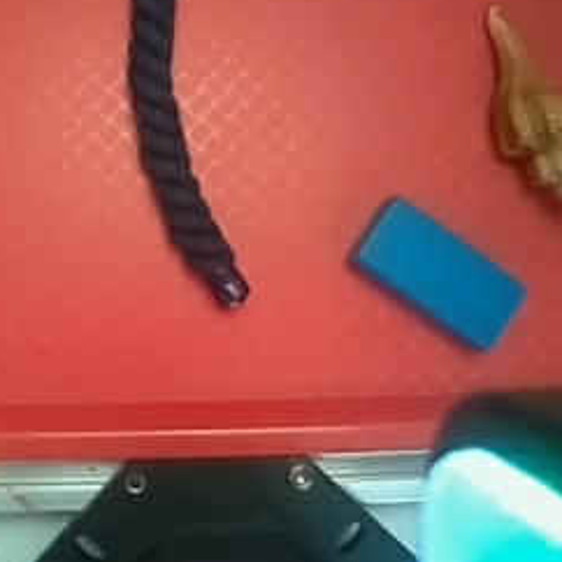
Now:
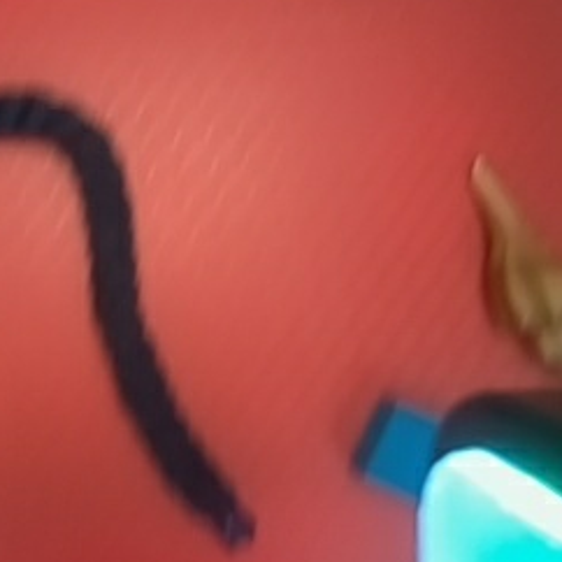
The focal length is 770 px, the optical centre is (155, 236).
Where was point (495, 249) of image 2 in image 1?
[503, 82]
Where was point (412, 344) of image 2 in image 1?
[416, 158]
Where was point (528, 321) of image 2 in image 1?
[527, 138]
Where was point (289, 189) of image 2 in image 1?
[318, 4]
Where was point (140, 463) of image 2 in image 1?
[149, 227]
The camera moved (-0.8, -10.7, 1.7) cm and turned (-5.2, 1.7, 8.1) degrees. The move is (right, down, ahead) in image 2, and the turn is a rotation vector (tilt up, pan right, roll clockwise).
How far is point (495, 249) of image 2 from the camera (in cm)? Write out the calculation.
Same point in image 1: (503, 82)
Lens distortion: too large to triangulate
Estimated depth ~ 26.6 cm
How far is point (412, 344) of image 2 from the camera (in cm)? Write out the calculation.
Same point in image 1: (416, 158)
Lens distortion: small
With the camera's turn undone = (416, 158) rotated by (5.2, -1.7, -8.1) degrees = (376, 53)
Parallax in y = 53 - 344 = -291 px
Pixels from centre = 53 - 236 = -183 px
Depth = (focal length * move down - pixels from centre * move ahead) / parallax = (770 * (-10.7) - (-183) * 1.7) / (-291) = (-8239 - (-311.1)) / (-291) = -7927.9 / (-291) = 27.2 cm
